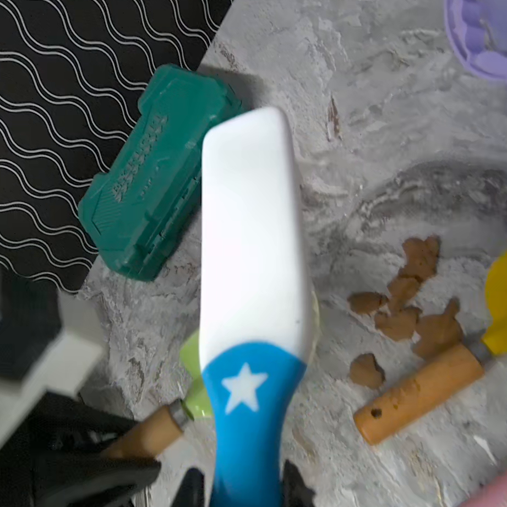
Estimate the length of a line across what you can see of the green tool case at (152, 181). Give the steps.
Physical size: about 23.6 cm
Edge pixels: (106, 263), (213, 77)
Apparent size = sqrt((213 - 106)^2 + (263 - 77)^2) = 215 px
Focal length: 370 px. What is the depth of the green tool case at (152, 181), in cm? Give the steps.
Distance = focal length * physical size / apparent size = 370 * 23.6 / 215 = 40.6 cm
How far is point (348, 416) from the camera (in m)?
0.269
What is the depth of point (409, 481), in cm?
23.4
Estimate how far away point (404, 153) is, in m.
0.305
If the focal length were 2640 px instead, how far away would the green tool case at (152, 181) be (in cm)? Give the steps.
Distance = focal length * physical size / apparent size = 2640 * 23.6 / 215 = 289.8 cm
